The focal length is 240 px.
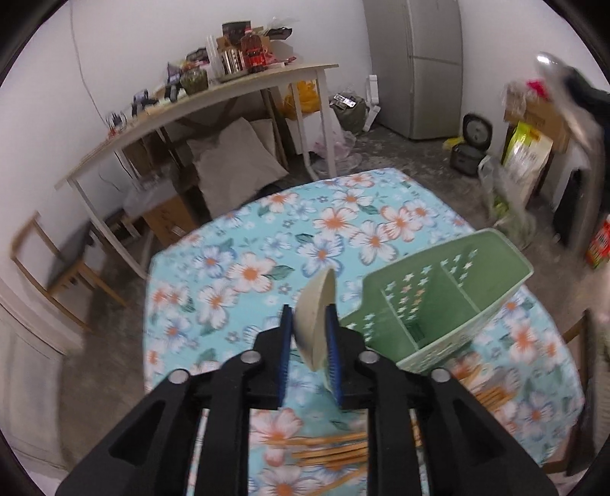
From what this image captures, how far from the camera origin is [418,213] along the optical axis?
0.35 m

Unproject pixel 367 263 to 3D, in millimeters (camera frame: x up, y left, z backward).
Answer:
(-9, -85, -313)

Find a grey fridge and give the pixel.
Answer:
[418,65]

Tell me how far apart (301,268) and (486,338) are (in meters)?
0.27

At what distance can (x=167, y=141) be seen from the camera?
1482 mm

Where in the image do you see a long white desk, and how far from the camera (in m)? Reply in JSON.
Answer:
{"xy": [199, 102], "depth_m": 0.590}

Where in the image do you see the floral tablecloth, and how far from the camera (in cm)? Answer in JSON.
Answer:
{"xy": [248, 267], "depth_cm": 33.0}

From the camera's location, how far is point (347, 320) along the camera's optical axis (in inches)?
7.17

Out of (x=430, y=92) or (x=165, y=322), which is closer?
(x=165, y=322)

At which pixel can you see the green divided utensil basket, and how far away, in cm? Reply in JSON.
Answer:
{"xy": [446, 300], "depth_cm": 17.5}

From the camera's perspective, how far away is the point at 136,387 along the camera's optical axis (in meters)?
0.68

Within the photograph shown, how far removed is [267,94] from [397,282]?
1.65 metres

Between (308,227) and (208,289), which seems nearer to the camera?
(208,289)

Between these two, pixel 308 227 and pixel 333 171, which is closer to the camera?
pixel 308 227

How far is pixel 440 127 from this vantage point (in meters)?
1.52

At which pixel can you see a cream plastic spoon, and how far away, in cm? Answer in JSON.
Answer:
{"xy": [313, 316], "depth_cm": 10.9}

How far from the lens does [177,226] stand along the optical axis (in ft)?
3.52

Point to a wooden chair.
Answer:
(56, 263)

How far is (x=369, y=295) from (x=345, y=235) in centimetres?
18.0

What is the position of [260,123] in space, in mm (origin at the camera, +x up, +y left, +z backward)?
(784, 264, -1197)

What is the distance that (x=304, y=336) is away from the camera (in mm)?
109

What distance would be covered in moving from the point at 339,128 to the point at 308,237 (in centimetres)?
142.7

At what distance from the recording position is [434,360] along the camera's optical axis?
17.9 cm
